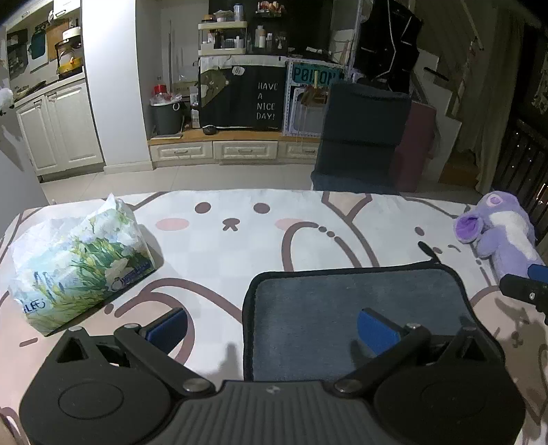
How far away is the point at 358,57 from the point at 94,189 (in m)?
2.120

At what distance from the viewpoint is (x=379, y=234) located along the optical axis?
360mm

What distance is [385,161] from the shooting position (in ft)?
3.568

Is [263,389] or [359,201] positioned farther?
[359,201]

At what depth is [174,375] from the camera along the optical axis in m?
0.059

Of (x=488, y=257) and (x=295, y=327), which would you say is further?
(x=488, y=257)

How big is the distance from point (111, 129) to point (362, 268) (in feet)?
6.571

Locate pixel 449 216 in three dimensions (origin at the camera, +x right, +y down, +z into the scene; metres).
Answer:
(0.343, -0.021, 0.422)

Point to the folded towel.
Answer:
(356, 309)

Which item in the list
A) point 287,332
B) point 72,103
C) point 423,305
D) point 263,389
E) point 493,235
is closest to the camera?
point 263,389

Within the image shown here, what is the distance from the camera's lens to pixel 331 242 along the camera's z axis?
339 mm

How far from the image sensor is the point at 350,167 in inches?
42.86

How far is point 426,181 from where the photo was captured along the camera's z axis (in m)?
2.131

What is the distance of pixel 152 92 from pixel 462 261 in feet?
6.808

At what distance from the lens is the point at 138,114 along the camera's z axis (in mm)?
1556

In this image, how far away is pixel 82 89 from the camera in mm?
1318

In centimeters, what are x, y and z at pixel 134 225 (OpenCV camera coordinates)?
(-14.9, 0.0, 24.7)

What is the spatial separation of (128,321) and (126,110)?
5.994 ft
